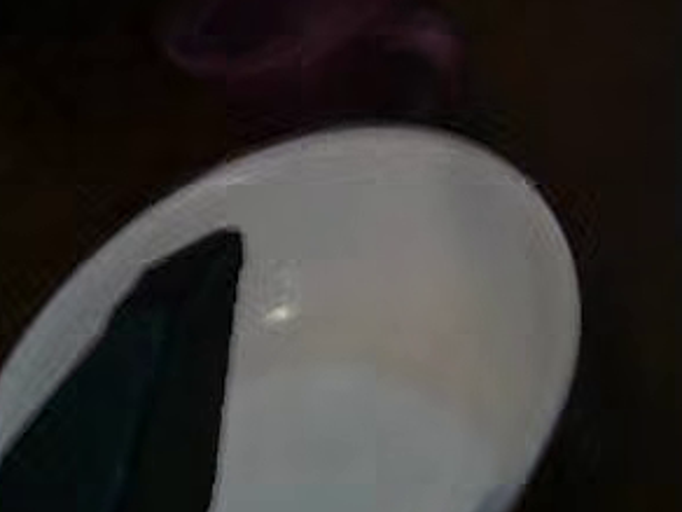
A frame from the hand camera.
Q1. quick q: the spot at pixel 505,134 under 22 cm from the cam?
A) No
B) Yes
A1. A) No

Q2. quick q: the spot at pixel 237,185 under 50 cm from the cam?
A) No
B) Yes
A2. B) Yes

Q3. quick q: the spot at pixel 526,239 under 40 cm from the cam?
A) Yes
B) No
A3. A) Yes

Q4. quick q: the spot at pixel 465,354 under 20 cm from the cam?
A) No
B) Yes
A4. A) No

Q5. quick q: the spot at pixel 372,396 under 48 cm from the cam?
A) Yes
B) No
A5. A) Yes

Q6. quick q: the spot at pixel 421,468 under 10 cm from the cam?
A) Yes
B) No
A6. B) No

